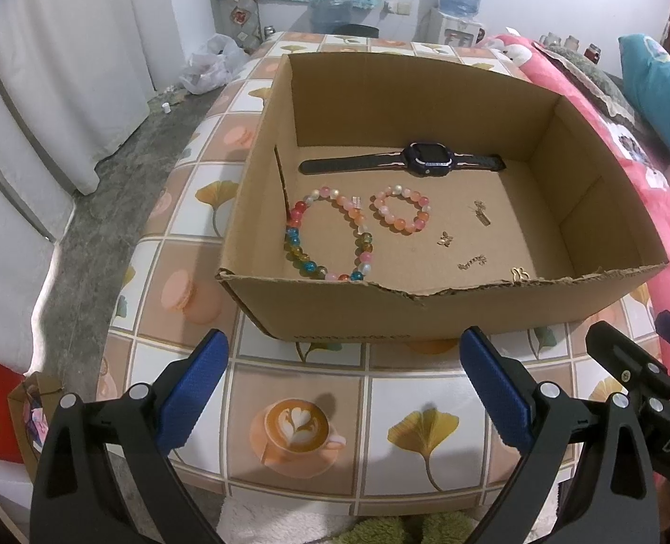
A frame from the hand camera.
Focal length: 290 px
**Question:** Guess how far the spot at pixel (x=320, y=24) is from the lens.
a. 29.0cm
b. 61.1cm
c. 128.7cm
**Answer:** c. 128.7cm

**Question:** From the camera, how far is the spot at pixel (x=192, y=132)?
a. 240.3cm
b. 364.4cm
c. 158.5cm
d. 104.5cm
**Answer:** d. 104.5cm

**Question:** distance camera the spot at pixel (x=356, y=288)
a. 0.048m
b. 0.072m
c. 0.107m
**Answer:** c. 0.107m

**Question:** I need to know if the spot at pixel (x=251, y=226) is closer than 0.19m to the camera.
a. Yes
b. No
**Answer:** a. Yes

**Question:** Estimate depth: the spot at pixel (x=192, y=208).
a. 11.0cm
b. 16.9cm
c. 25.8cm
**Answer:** c. 25.8cm

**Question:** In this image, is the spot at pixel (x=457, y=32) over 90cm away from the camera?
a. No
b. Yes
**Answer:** b. Yes

